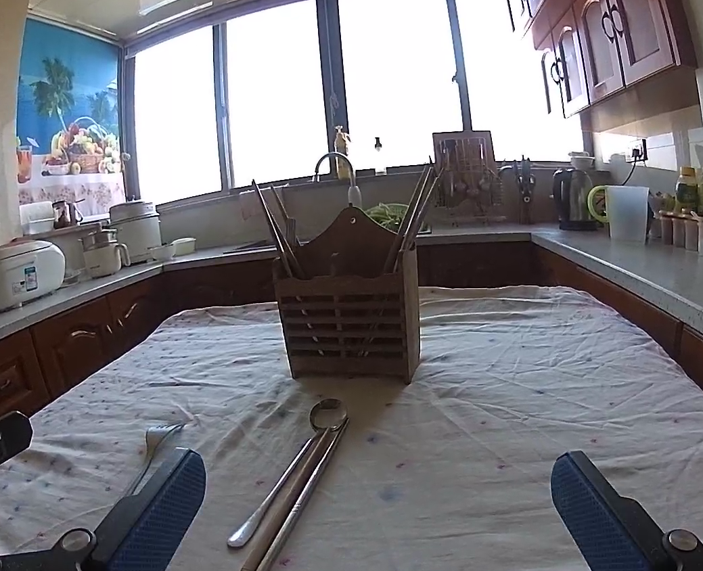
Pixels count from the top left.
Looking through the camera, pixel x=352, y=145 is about 2.055 meters away.
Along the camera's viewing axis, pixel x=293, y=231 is 0.492 meters out.
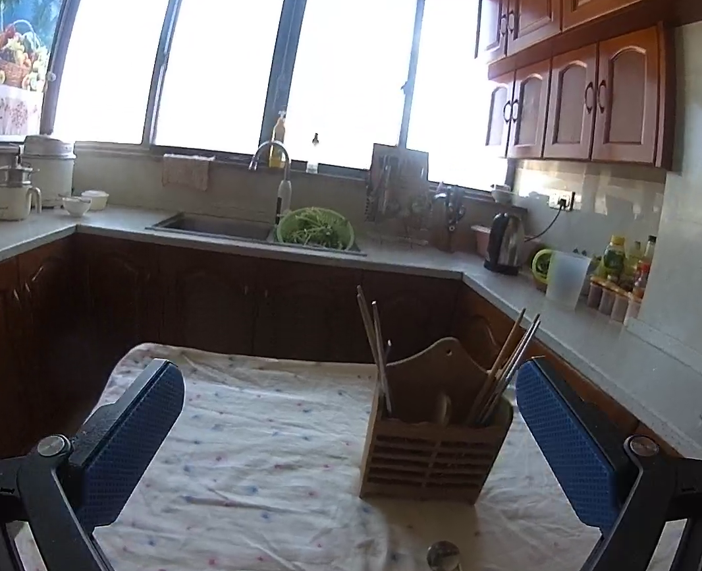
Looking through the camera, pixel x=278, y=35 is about 1.753 meters away.
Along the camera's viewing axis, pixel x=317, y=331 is 1.422 meters out.
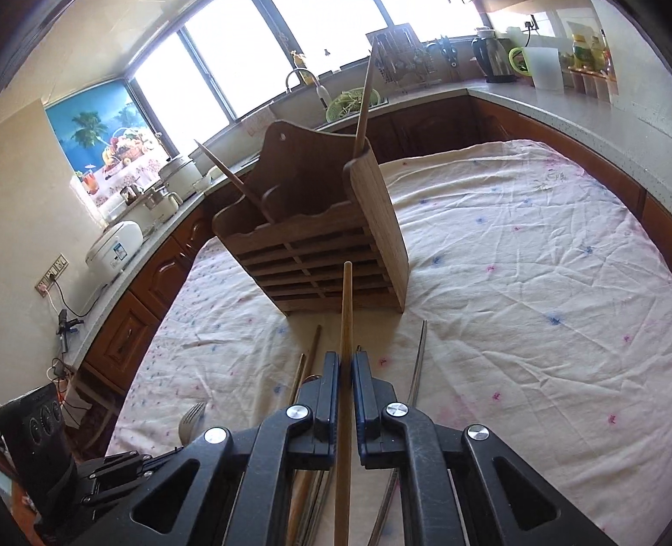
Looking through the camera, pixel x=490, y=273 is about 0.218 meters away.
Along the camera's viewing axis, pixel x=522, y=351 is 0.153 meters out.
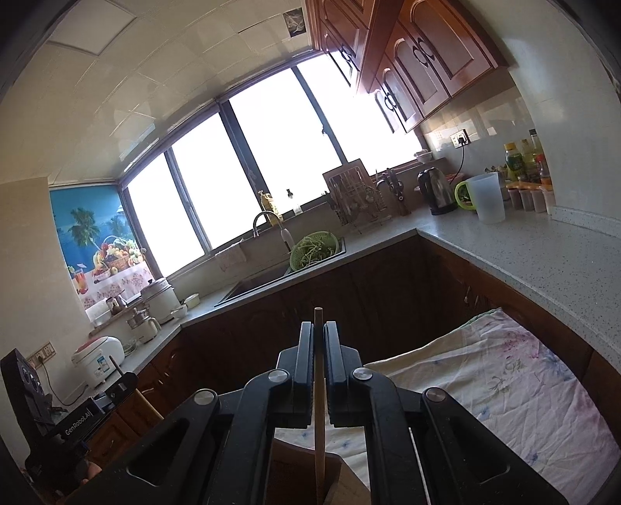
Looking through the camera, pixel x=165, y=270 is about 2.006 meters away.
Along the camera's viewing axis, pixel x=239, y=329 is 1.226 meters out.
